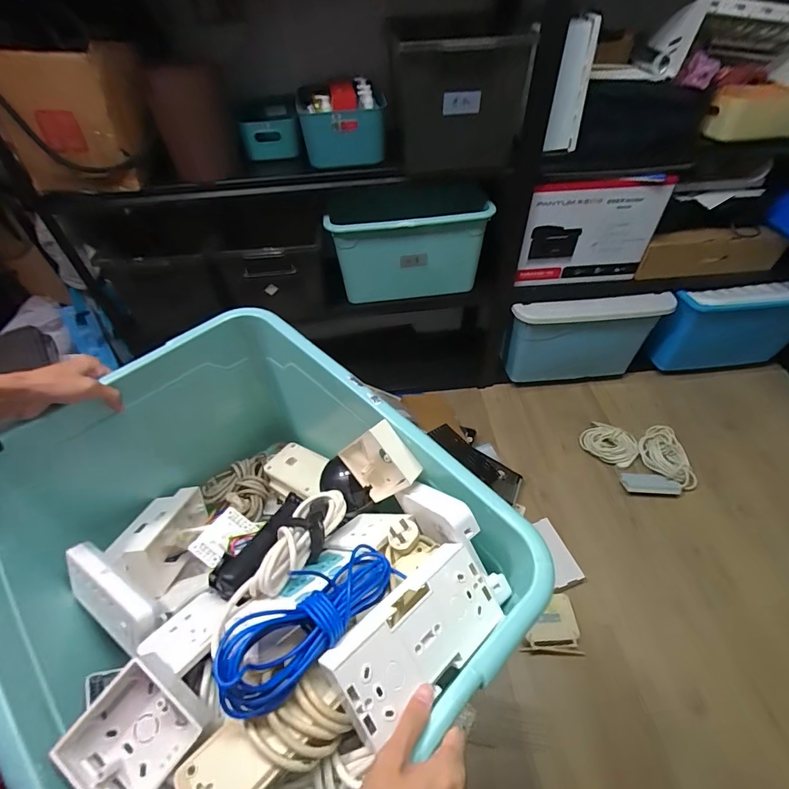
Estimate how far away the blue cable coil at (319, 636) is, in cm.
38.4
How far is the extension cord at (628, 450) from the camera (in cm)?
169.2
